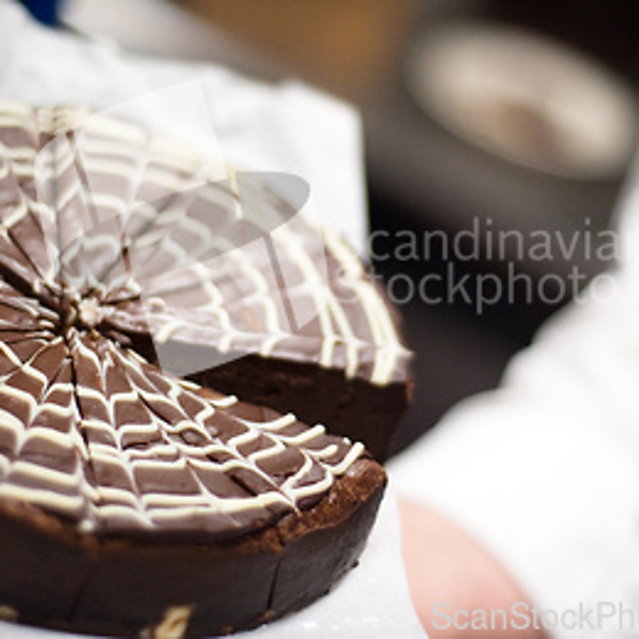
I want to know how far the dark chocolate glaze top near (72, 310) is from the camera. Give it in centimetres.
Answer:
65.1
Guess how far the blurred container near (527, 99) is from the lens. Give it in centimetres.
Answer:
148.3
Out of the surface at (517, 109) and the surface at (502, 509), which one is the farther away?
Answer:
surface at (517, 109)
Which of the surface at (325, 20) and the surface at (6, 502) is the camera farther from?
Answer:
surface at (325, 20)
